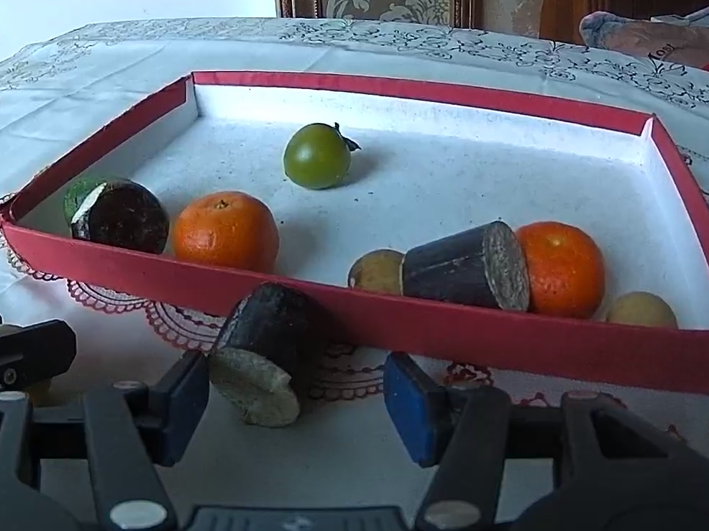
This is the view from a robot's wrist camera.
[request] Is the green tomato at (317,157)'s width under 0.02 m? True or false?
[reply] false
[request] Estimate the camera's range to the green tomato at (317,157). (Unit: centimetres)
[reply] 27.2 cm
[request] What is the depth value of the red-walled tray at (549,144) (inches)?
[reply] 11.9 in
